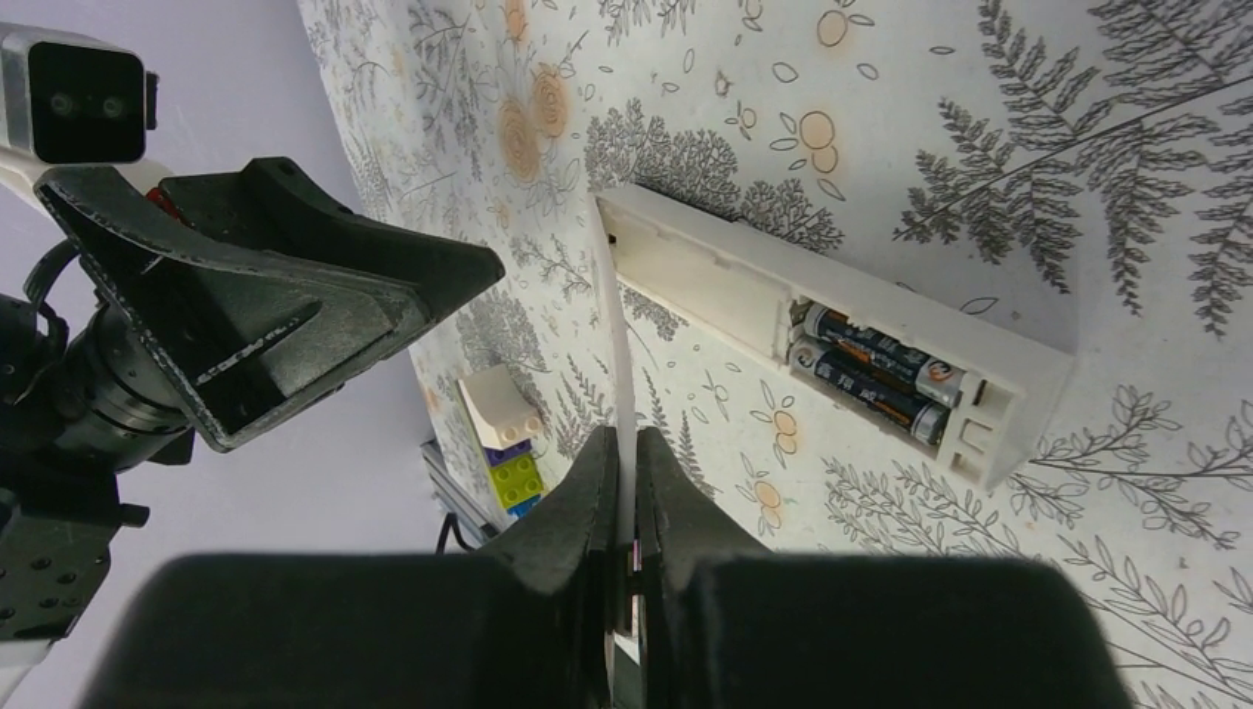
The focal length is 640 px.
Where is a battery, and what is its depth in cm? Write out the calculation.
Location: (816, 358)
Edge pixels: (792, 346), (943, 430)
Span in the image = √((943 − 792)² + (430 − 346)²) = 173 px
True span ≈ 4.3 cm
Distance from the camera = focal length × true span ÷ span in the image = 640 × 4.3 ÷ 173 = 15.9 cm
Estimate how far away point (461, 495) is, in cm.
71.4
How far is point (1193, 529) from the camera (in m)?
0.127
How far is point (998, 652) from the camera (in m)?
0.031
